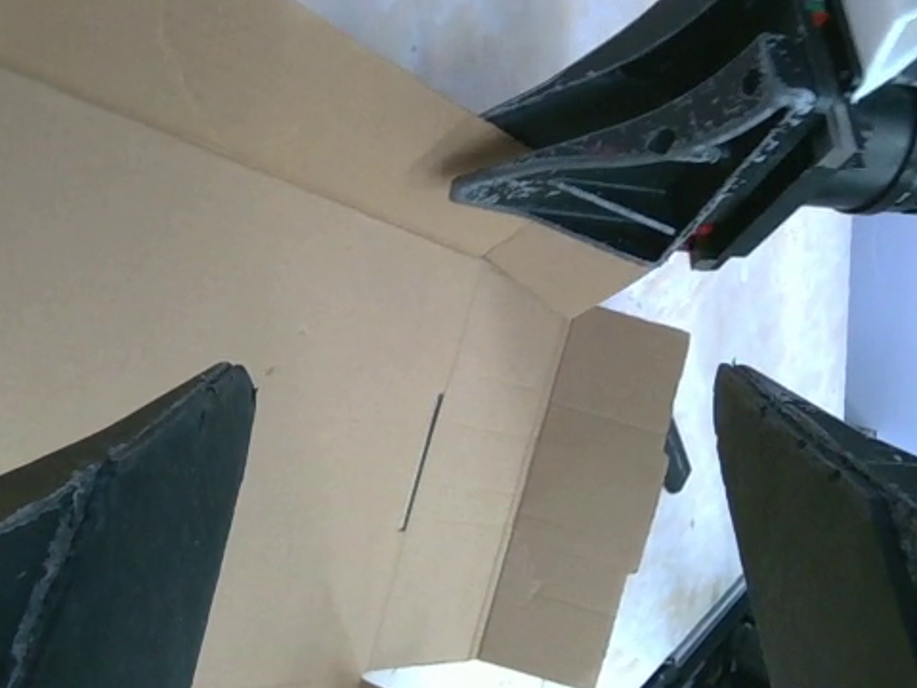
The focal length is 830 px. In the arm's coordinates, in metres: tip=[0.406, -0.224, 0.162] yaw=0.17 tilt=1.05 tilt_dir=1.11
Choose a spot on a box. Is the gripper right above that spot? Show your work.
Box: at (46, 176)
Where the gripper would land: (136, 309)
Gap right in the picture ~ -0.025 m
Gap up in the picture ~ 0.040 m
Picture right, in the arm's axes = (cos(yaw), sin(yaw)) = (cos(0.17), sin(0.17)) = (0.986, 0.169)
Picture up, in the arm's axes = (-sin(yaw), cos(yaw)) = (-0.169, 0.986)
Move = gap right * picture right + gap up * picture up = -0.025 * (0.986, 0.169) + 0.040 * (-0.169, 0.986) = (-0.031, 0.035) m
Target = tip + move = (0.406, -0.224) + (-0.031, 0.035) = (0.375, -0.189) m
Distance to move = sqrt((-0.031)**2 + 0.035**2) = 0.047 m
Lined up (within 0.02 m)? 0.047 >= 0.02, so no
